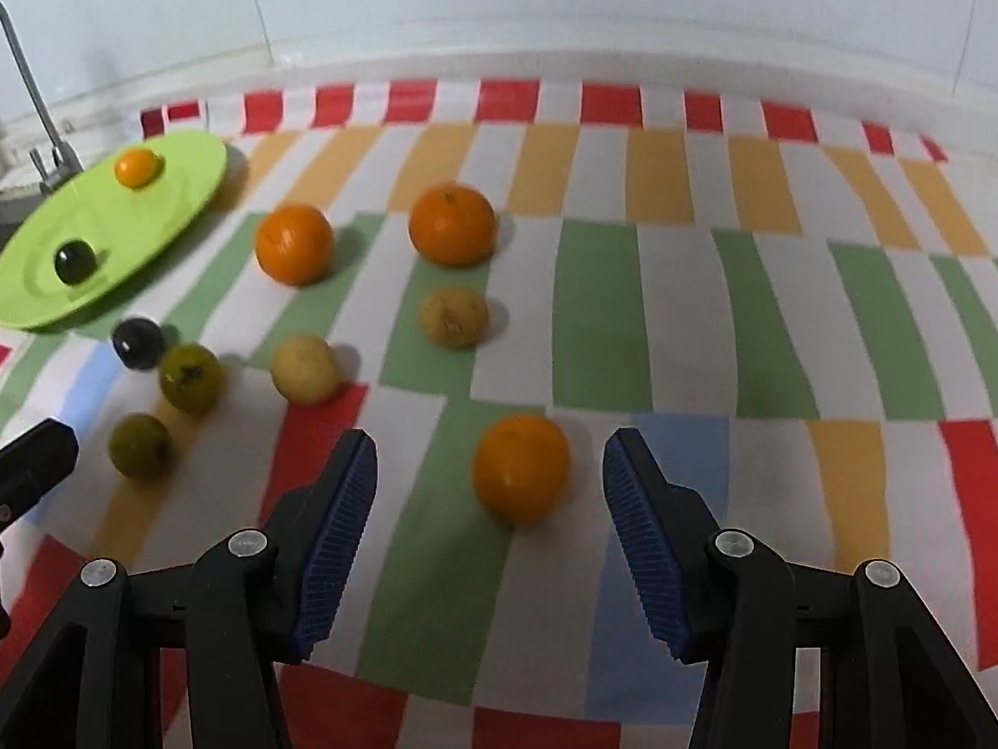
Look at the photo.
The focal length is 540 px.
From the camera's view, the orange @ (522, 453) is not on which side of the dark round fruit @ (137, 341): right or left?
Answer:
left
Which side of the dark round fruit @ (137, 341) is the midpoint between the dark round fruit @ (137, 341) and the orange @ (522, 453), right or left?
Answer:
right
